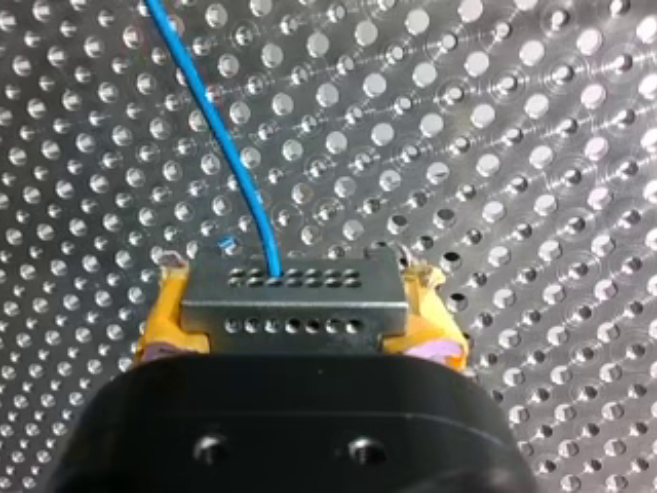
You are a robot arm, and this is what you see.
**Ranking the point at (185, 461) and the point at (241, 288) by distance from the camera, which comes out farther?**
the point at (241, 288)

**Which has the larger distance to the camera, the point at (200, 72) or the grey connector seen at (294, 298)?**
the point at (200, 72)

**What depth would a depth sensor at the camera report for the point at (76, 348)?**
34.2 cm

